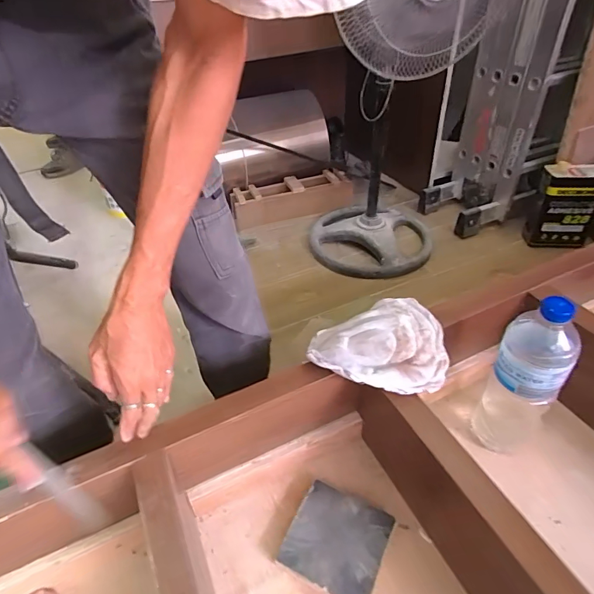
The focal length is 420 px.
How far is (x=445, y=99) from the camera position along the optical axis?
1553 millimetres

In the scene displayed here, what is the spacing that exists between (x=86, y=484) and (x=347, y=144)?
1848 mm

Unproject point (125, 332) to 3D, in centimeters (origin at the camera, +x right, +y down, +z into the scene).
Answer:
(-17.4, 3.5, 41.9)

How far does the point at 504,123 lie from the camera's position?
145.8 centimetres

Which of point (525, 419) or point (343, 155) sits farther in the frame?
point (343, 155)

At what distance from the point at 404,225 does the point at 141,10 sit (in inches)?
53.29

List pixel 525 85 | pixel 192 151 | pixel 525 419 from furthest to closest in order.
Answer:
1. pixel 525 85
2. pixel 525 419
3. pixel 192 151

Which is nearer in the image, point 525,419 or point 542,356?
point 542,356

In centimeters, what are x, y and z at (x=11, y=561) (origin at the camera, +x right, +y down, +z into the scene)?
(-32.9, 30.4, 48.5)

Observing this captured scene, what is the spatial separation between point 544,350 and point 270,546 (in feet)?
1.361

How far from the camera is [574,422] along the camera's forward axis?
66.7 centimetres

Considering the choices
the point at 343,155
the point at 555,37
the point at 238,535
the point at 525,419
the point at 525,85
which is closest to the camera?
the point at 238,535

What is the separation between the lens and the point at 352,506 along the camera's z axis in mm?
560

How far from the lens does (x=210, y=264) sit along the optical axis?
499 millimetres

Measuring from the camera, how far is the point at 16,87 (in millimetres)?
358

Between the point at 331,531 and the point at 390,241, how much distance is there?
3.427 feet

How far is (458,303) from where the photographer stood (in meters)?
1.550

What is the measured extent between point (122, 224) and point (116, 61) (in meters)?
1.275

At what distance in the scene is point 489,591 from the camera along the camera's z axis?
1.549 feet

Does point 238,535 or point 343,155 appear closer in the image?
point 238,535

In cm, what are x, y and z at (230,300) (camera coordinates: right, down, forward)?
(-8.5, 0.3, 53.3)

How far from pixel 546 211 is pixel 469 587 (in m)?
1.364

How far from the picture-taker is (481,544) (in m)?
0.473
